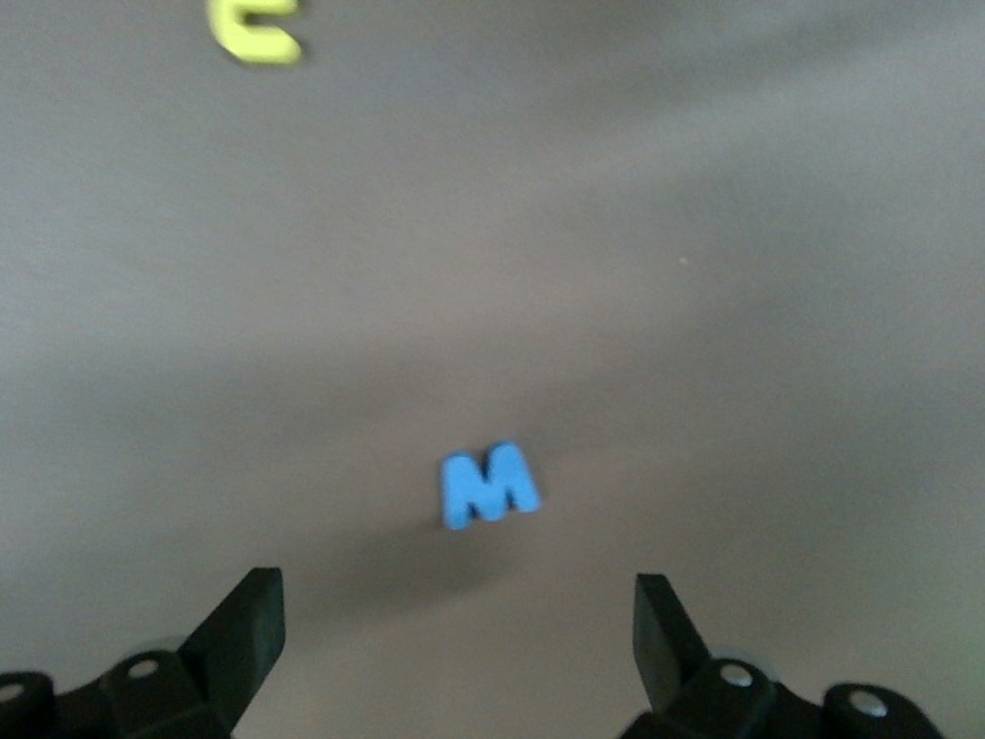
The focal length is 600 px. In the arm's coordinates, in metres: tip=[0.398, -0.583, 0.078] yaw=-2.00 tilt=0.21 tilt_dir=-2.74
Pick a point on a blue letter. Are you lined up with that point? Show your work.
Blue letter: at (473, 493)
Spot straight below the gripper: (442, 494)
Error right in the image: about 0.012 m
Error up in the image: about -0.001 m
Image right, in the arm's axes = (cos(yaw), sin(yaw)) = (cos(-2.00), sin(-2.00)) = (-0.416, -0.909)
Image up, in the arm's axes = (-sin(yaw), cos(yaw)) = (0.909, -0.416)
Move = error right * image right + error up * image up = 0.012 * (-0.416, -0.909) + (-0.001) * (0.909, -0.416) = (-0.006, -0.010) m
Target = tip + move = (0.398, -0.583) + (-0.006, -0.010) = (0.392, -0.593) m
Length of the move = sqrt((-0.006)^2 + (-0.010)^2) = 0.012 m
Lined up (within 0.02 m)? 0.012 < 0.02, so yes
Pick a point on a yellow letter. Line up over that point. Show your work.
Yellow letter: at (254, 45)
Spot straight below the gripper: (442, 494)
Error right in the image: about -0.053 m
Error up in the image: about 0.158 m
Image right, in the arm's axes = (cos(yaw), sin(yaw)) = (cos(-2.00), sin(-2.00)) = (-0.416, -0.909)
Image up, in the arm's axes = (-sin(yaw), cos(yaw)) = (0.909, -0.416)
Move = error right * image right + error up * image up = -0.053 * (-0.416, -0.909) + 0.158 * (0.909, -0.416) = (0.166, -0.018) m
Target = tip + move = (0.398, -0.583) + (0.166, -0.018) = (0.564, -0.601) m
Length of the move = sqrt(0.166^2 + (-0.018)^2) = 0.167 m
Lined up already (within 0.02 m)? 0.167 >= 0.02, so no
